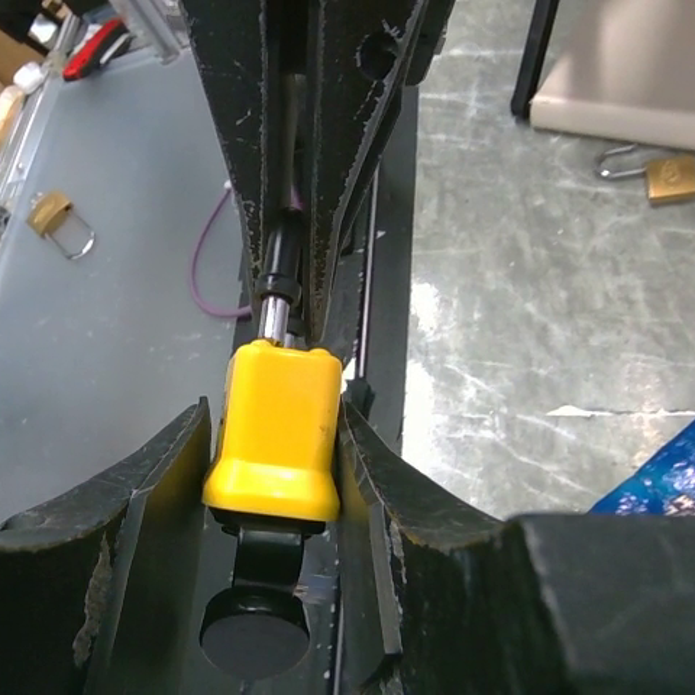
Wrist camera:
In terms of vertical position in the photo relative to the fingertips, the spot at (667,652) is further down.
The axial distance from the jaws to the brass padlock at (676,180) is 28 cm.
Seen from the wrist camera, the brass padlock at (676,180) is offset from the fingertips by 29 cm right.
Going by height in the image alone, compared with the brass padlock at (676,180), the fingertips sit lower.
